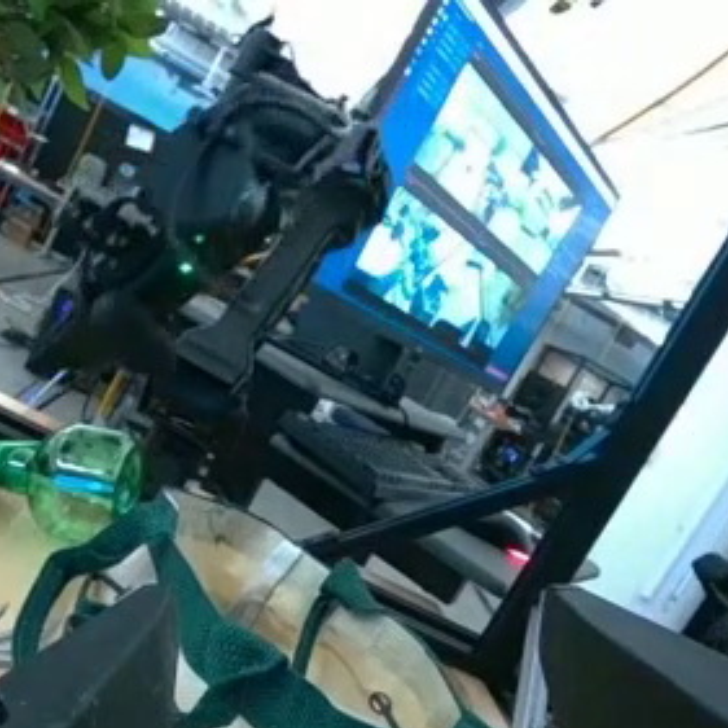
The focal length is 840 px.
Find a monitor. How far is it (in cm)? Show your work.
Pixel: (449, 275)
Edges: (411, 343), (530, 64)
Span in the image = √((530 - 411)² + (343 - 64)²) = 303 px
Physical span ≈ 40.0 cm
Depth = focal length × physical span / span in the image = 840 × 40.0 / 303 = 110.9 cm
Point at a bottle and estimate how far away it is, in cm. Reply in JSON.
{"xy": [76, 470], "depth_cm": 58.4}
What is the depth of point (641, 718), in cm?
8.2
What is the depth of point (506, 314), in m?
1.368
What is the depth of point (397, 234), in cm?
109.9
